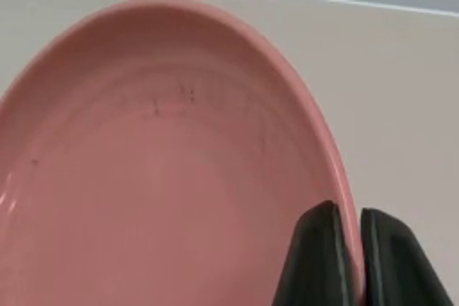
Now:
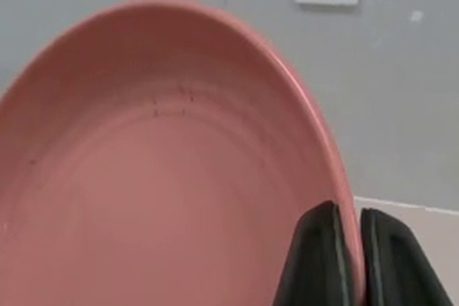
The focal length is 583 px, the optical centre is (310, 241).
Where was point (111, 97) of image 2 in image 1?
moved
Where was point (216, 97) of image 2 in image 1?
moved
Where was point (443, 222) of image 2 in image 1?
[356, 19]
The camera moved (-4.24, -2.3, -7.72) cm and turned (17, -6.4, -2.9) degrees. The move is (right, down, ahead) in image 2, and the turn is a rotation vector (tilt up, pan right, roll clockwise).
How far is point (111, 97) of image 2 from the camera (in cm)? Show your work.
Same point in image 1: it moved, so can't triangulate
Estimated depth ≈ 18.9 cm
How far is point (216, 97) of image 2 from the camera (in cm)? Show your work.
Same point in image 1: it moved, so can't triangulate
Estimated depth ≈ 17.0 cm
